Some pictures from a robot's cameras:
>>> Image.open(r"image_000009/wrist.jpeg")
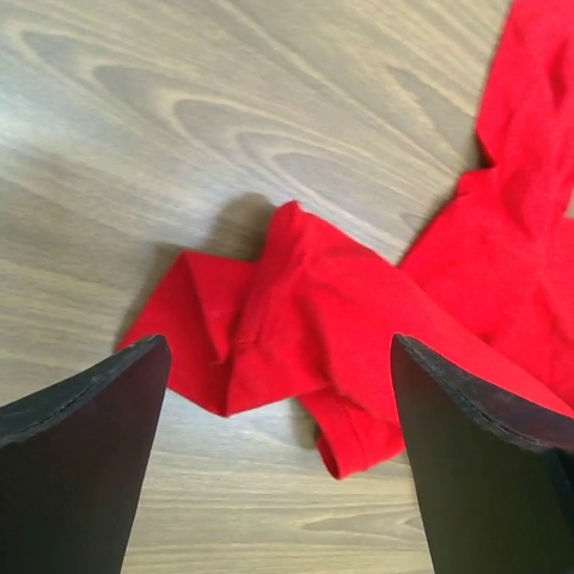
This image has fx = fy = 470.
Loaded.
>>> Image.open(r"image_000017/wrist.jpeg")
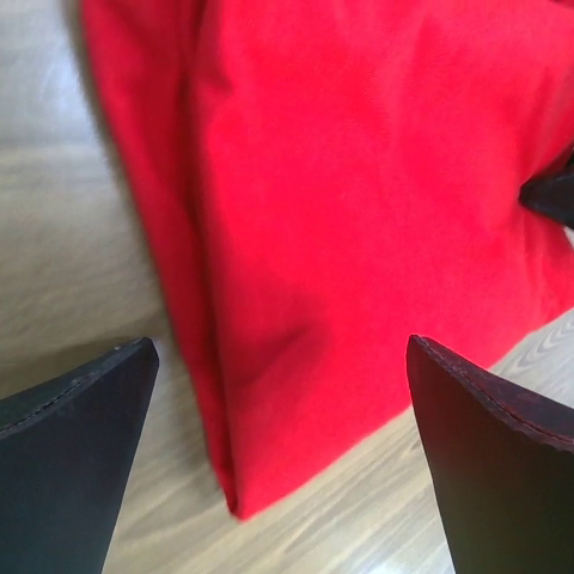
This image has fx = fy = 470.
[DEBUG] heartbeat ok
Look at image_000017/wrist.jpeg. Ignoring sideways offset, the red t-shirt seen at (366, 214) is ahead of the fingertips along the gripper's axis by 5.4 centimeters.
